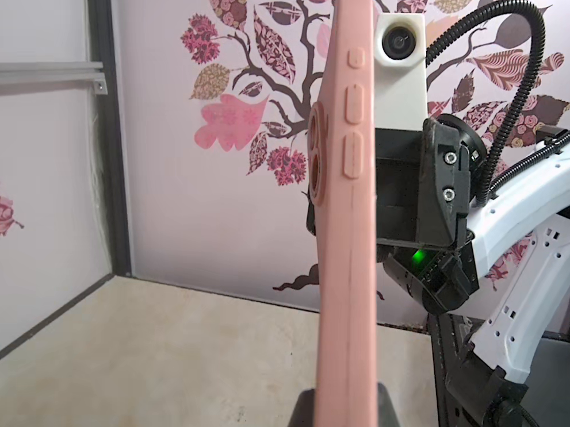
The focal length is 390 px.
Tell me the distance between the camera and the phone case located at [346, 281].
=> It's roughly 7.0 cm from the lens.
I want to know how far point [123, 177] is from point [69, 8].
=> That's roughly 33.1 cm.
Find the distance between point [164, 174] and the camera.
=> The depth is 91.0 cm.
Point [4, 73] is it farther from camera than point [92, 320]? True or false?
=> False.
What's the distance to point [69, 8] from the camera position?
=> 77.6 cm or so.
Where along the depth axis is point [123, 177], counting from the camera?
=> Depth: 93.9 cm.
